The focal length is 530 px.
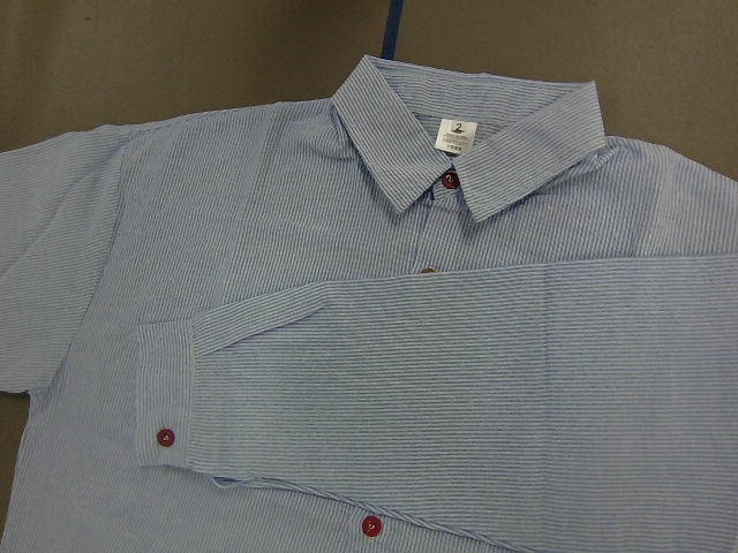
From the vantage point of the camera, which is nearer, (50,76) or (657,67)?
(657,67)

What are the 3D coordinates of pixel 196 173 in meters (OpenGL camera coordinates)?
(-0.136, 0.080, -0.418)

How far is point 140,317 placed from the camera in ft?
1.339

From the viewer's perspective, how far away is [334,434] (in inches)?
14.23

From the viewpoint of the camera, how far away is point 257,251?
1.302ft

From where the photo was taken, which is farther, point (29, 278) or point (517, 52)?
point (29, 278)

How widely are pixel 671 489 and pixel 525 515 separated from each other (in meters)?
0.087

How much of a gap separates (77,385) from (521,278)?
341 millimetres

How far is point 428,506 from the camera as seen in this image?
341 millimetres

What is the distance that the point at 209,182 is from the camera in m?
0.415

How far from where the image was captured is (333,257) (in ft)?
1.260

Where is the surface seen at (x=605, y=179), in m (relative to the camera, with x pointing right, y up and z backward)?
(0.157, 0.064, -0.354)

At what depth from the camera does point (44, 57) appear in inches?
18.59

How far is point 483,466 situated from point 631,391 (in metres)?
0.103

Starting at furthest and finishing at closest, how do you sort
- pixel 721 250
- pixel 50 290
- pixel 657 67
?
pixel 50 290 > pixel 657 67 > pixel 721 250

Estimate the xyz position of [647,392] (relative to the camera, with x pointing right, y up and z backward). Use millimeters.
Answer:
(170, -72, -328)

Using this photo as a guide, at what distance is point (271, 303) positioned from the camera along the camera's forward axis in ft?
1.262

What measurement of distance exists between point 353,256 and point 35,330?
0.879 ft

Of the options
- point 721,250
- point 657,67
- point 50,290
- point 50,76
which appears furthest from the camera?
point 50,76

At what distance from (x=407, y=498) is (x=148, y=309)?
23.6 centimetres

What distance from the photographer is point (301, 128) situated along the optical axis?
0.405 m

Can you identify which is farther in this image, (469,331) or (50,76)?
(50,76)

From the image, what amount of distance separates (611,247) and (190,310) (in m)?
0.300
